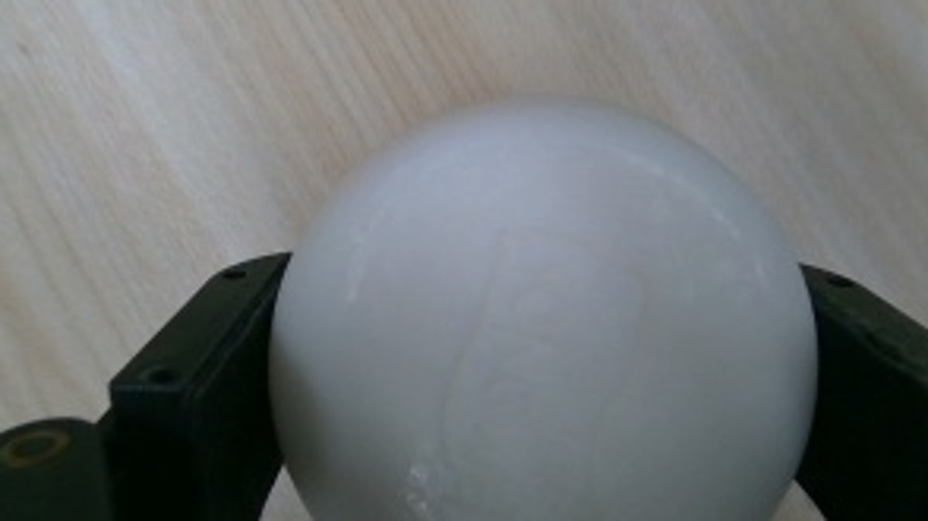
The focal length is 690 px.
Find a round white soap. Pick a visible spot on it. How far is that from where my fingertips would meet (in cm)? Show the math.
Where the fingertips would meet: at (510, 285), depth ≈ 11.2 cm
Round white soap: at (544, 329), depth ≈ 6.9 cm
Ahead = object depth − fingertip depth = 6.9 − 11.2 = -4.3 cm
Right of the fingertips ≈ 0.0 cm
Down from the fingertips ≈ 0.2 cm
Total distance = √(ahead² + right² + down²) = √((-4.3)² + 0.0² + 0.2²) = 4.3 cm
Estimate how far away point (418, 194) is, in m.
0.071
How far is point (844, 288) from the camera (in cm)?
8.3
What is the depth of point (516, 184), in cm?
7.0
